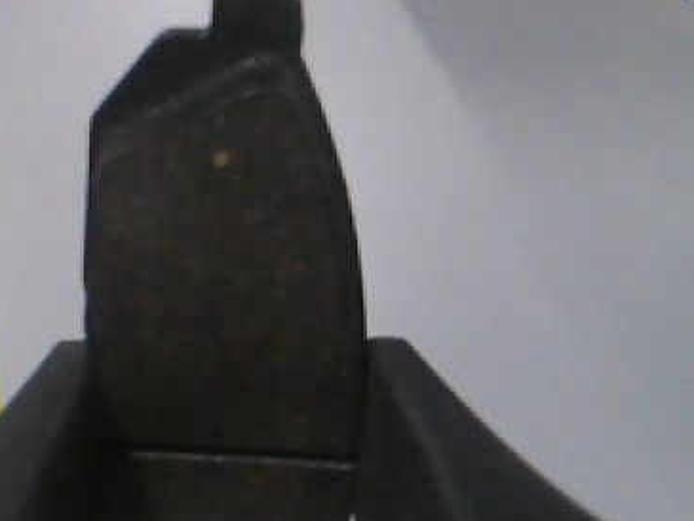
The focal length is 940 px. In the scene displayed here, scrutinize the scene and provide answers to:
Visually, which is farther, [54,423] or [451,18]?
[451,18]

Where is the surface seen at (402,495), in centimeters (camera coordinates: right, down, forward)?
(0.6, 2.5, 10.6)

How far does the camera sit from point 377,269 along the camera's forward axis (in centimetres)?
153.0

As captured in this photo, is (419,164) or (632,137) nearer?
(419,164)

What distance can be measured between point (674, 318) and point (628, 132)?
48.1 cm

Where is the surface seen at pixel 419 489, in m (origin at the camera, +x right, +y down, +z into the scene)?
(0.007, 0.023, 0.099)

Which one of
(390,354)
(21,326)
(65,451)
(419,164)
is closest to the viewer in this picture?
(65,451)

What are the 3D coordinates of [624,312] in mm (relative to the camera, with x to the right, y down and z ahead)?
(460, 83, 1661)

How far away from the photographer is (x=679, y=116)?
2103mm

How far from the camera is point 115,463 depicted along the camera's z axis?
0.123 m

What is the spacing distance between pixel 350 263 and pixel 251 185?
0.016 m

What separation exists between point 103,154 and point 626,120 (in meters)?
2.031

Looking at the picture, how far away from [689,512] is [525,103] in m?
0.858

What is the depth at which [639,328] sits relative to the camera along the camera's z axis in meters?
1.648

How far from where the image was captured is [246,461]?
12.7 centimetres

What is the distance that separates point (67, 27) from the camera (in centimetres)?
165.4

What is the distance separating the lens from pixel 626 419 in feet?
4.962

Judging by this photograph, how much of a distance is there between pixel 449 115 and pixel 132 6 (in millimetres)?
659

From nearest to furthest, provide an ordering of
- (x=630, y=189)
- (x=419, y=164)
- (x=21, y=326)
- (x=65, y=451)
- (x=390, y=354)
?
(x=65, y=451)
(x=390, y=354)
(x=21, y=326)
(x=419, y=164)
(x=630, y=189)

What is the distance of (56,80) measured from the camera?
5.114 feet

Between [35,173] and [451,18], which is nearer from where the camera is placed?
[35,173]

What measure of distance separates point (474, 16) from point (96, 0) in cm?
86.1

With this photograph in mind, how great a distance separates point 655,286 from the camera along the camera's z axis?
5.671 feet
